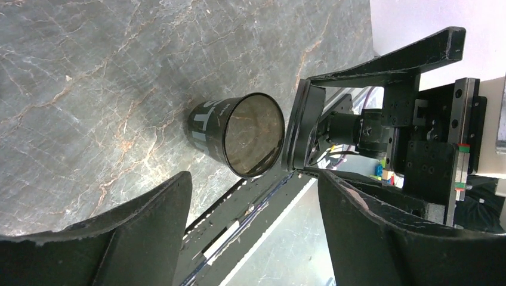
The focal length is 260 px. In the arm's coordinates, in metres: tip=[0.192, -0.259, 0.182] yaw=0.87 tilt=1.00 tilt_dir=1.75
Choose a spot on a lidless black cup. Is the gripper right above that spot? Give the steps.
Lidless black cup: at (236, 125)
Going straight down, the gripper lands at: (137, 141)
Error right in the picture: about 0.126 m
Error up in the picture: about 0.008 m
Picture right, in the arm's axes = (cos(yaw), sin(yaw)) = (cos(0.87), sin(0.87)) = (0.645, 0.764)
Picture up, in the arm's axes = (-sin(yaw), cos(yaw)) = (-0.764, 0.645)
Move = error right * picture right + error up * picture up = 0.126 * (0.645, 0.764) + 0.008 * (-0.764, 0.645) = (0.075, 0.101) m
Target = tip + move = (0.192, -0.259) + (0.075, 0.101) = (0.267, -0.158) m
Distance to move = sqrt(0.075^2 + 0.101^2) = 0.126 m
Lined up (within 0.02 m)? 0.126 >= 0.02, so no
